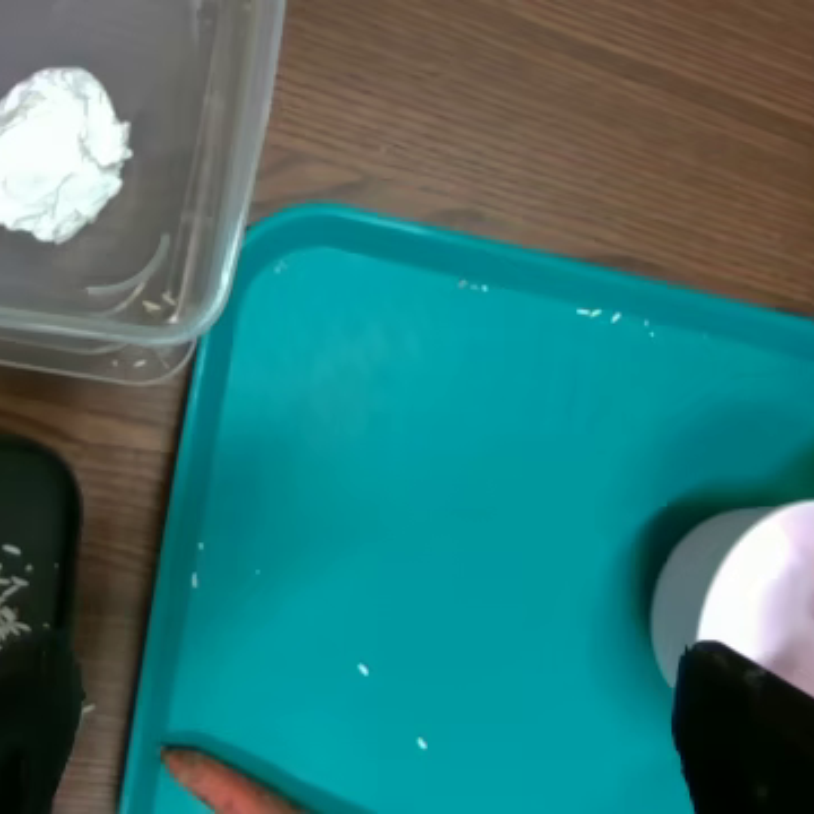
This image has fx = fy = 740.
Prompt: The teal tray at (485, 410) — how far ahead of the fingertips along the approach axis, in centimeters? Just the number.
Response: 22.5

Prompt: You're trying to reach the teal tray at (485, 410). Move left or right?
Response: right

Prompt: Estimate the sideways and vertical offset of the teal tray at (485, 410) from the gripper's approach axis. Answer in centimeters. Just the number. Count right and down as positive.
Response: [4.6, 7.3]

